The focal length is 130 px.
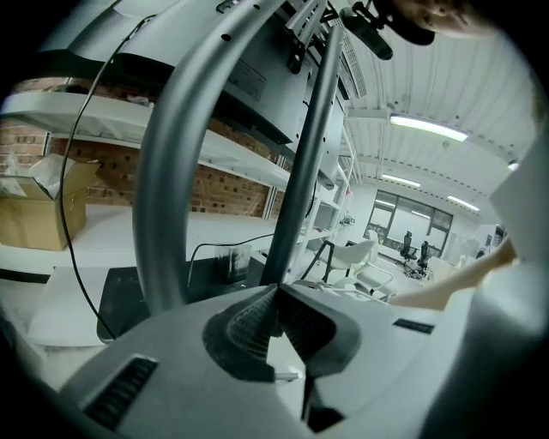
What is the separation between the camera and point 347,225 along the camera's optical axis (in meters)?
4.017

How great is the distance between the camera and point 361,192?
14.090 feet

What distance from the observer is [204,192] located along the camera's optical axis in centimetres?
98.4

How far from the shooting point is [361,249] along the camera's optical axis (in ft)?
3.369

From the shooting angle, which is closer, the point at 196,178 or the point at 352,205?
the point at 196,178

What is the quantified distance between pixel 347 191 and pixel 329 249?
1375mm

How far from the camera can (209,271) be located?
1.139ft

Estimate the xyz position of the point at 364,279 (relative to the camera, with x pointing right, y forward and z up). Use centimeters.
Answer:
(92.7, 109.9, -60.9)

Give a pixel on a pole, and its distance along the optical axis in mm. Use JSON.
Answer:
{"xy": [313, 145], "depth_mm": 197}

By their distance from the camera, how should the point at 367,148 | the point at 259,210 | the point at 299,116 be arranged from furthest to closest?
the point at 367,148 → the point at 259,210 → the point at 299,116

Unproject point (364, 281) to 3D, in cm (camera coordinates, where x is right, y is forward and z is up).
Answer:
(92.4, 110.4, -63.0)

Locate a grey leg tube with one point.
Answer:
(167,171)

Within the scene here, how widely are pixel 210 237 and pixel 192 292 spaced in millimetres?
378

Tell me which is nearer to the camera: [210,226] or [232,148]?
[232,148]

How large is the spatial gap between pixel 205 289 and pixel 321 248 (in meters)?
1.128

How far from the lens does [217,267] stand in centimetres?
35.2

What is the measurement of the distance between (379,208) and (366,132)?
310.1cm

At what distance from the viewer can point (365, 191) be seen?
4.202 meters

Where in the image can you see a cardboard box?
(39, 206)

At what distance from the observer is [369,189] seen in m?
4.125
